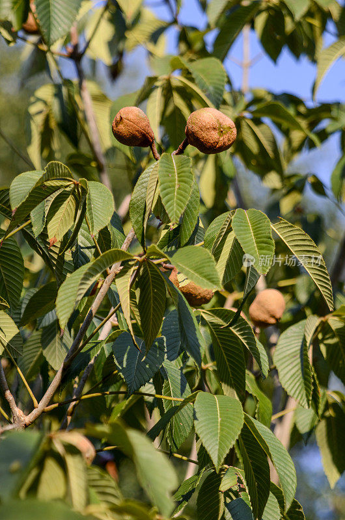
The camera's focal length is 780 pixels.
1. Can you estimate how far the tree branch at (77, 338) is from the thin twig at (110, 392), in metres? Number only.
0.075
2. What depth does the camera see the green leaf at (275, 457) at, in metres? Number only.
0.664
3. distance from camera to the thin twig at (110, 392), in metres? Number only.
0.701
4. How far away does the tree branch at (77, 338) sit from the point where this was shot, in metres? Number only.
0.654
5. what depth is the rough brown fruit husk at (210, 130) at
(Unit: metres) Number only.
0.657
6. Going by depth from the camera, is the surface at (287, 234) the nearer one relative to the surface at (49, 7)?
Yes.
